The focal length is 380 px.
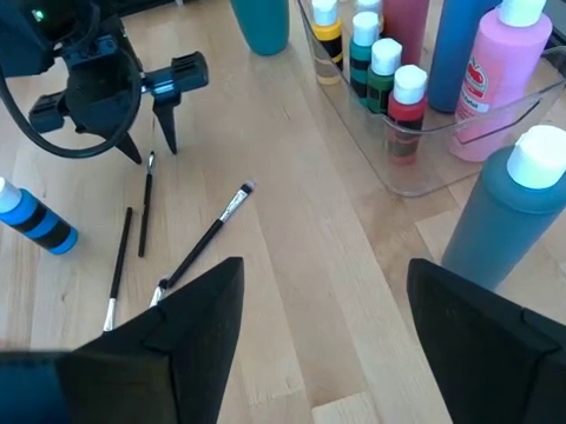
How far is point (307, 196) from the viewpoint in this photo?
398mm

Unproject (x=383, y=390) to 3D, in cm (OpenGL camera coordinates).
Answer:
(7.7, -13.7, -29.1)

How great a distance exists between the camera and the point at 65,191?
1.495ft

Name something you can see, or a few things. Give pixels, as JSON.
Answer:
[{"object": "clear tray", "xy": [560, 71]}]

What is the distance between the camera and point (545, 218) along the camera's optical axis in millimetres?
209

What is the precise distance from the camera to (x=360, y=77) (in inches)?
16.24

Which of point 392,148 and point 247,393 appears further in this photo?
point 392,148

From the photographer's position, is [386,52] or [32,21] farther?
[386,52]

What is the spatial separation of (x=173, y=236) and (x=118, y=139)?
0.11 metres

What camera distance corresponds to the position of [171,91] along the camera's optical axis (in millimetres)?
403

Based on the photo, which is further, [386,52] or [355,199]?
[355,199]

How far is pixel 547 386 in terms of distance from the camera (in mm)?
55

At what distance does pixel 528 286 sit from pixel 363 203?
6.27 inches

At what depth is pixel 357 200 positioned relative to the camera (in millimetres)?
385

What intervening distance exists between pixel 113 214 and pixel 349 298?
27.0 centimetres

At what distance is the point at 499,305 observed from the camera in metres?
0.07

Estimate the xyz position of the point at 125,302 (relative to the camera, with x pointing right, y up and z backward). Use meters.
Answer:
(-0.149, -0.085, -0.367)

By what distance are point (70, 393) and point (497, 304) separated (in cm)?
7.4
